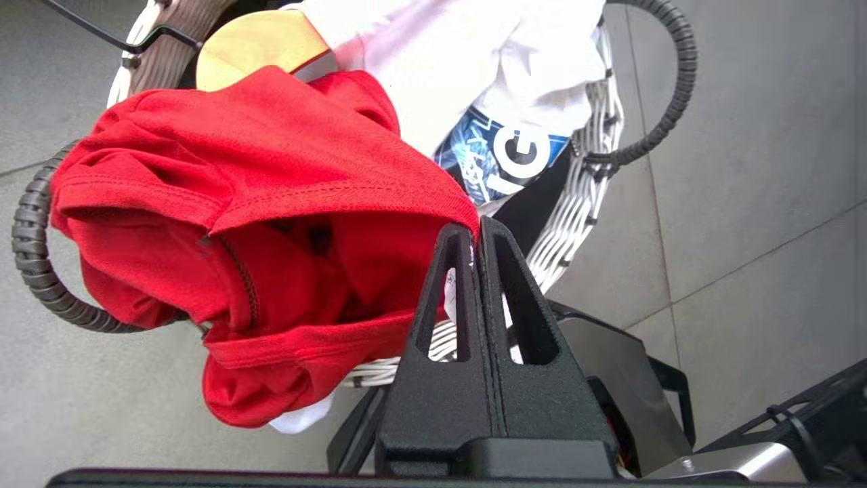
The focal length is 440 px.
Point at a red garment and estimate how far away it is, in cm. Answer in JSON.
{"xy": [251, 207], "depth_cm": 17.1}
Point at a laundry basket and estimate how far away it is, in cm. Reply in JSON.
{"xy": [158, 58], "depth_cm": 28.2}
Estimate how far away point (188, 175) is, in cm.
17.8
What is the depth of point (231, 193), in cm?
17.9
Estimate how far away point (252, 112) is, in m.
0.200
